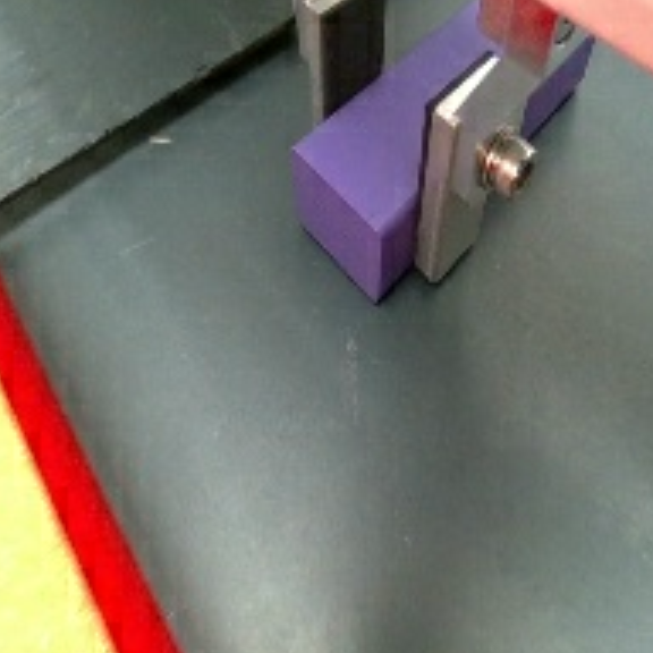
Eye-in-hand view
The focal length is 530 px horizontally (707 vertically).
**Question:** Say which is nearer to the lens: the surface at column 185, row 617 or the surface at column 583, row 277. Return JSON.
**Answer:** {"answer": "surface at column 185, row 617"}

**Question:** Of the surface at column 457, row 229 and the surface at column 59, row 532, is the latter farther from the camera? Return JSON.
**Answer:** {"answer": false}

**Question:** Please compare the surface at column 600, row 641 and the surface at column 219, row 464 and say which is nearer to the camera. Return JSON.
**Answer:** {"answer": "surface at column 600, row 641"}

**Question:** What's the depth of the surface at column 545, row 481 in this frame, in cm? Return JSON.
**Answer:** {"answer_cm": 11.5}

**Question:** Measure how far the surface at column 219, row 464 and the surface at column 600, row 641 are from each other. (in cm) Return JSON.
**Answer:** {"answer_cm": 8.2}

